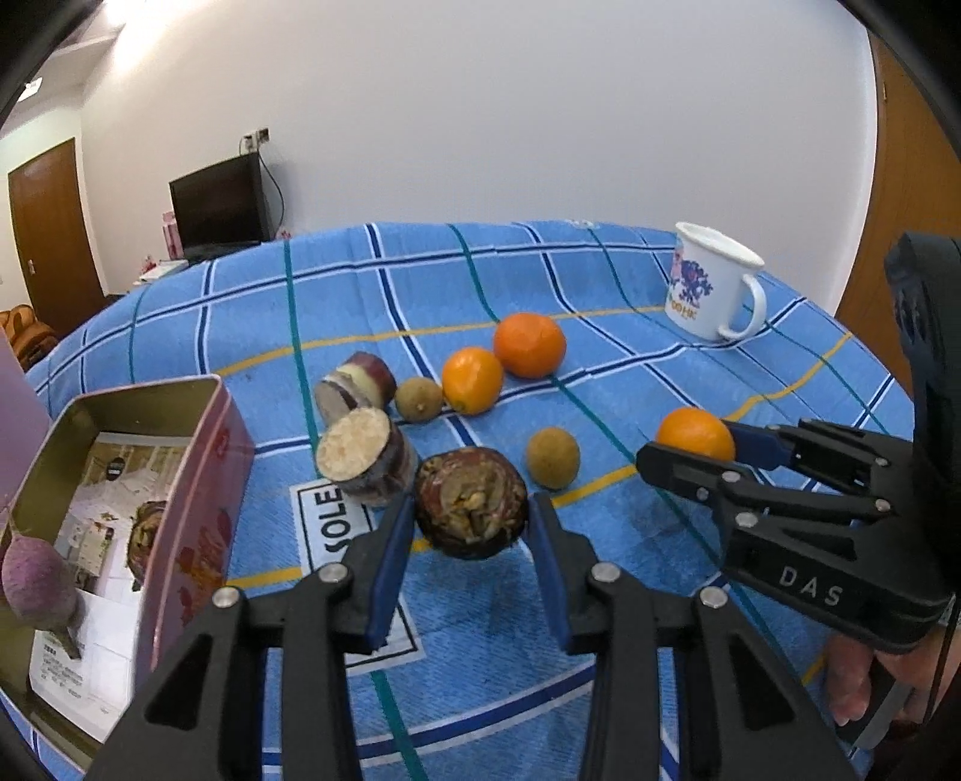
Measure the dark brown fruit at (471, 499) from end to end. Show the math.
True size ≈ 3.8 cm
Endpoints: (471, 447), (471, 559)
Size in pixels = 559 - 447 = 112 px
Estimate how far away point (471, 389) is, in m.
0.20
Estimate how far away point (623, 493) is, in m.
0.17
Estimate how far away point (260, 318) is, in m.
0.24
